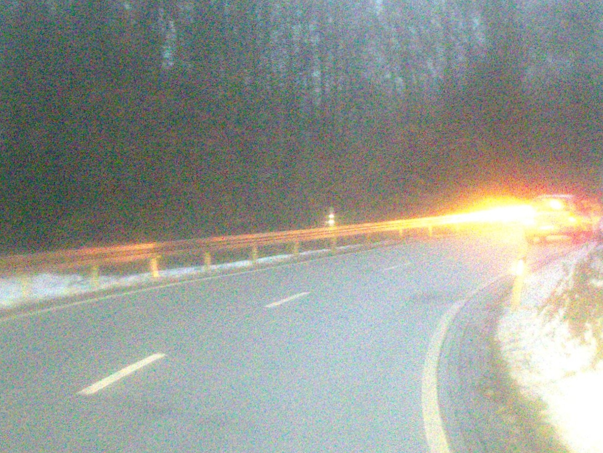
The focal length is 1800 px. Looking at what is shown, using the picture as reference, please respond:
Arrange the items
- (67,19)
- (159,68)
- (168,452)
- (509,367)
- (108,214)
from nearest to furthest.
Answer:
(168,452) < (509,367) < (67,19) < (108,214) < (159,68)

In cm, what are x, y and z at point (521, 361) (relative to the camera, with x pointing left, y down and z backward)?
(-206, 125, -1687)

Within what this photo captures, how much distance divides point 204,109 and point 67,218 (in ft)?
26.8

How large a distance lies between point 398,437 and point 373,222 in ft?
126

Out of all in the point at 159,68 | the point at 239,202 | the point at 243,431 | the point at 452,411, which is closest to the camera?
the point at 243,431

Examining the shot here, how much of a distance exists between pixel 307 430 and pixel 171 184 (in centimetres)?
3800

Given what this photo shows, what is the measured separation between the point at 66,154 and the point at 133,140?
2.33 m

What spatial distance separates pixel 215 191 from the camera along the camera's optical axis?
58.9 metres

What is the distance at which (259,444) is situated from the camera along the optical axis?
11.7 meters

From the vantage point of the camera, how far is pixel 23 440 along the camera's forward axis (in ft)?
40.0

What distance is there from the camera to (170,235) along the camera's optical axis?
5054 centimetres

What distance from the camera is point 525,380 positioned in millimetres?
15288

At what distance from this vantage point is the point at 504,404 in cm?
1434

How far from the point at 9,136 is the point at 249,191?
23308 mm

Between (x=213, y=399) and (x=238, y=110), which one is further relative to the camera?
(x=238, y=110)

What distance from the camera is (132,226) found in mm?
50893

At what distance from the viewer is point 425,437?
12218 millimetres

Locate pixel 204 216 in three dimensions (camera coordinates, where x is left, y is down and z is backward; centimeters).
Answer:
(292, -31, -5389)

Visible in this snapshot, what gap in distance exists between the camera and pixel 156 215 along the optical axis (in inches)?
1940

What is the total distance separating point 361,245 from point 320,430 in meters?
38.1

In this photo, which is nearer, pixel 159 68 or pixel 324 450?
pixel 324 450

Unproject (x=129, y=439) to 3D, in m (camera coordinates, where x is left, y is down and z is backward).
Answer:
(1.15, 1.42, -12.01)

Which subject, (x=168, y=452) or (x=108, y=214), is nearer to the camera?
(x=168, y=452)
